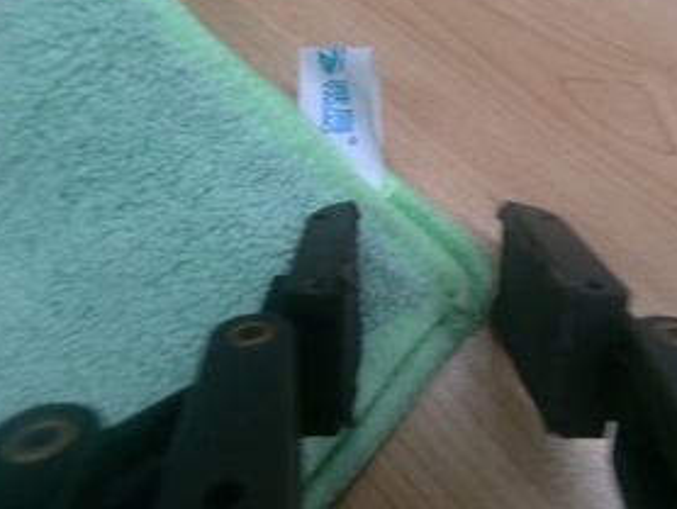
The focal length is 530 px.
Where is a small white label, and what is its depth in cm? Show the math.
Position in the image: (344, 108)
Edge pixels: (311, 120), (381, 115)
Span in the image = √((381 − 311)² + (120 − 115)²) = 70 px
True span ≈ 1.3 cm
Distance from the camera = focal length × true span ÷ span in the image = 530 × 1.3 ÷ 70 = 9.8 cm
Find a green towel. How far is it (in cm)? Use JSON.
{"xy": [88, 242], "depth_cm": 9.0}
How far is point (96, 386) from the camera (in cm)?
8.5
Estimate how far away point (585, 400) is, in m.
0.07
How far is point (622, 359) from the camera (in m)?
0.07
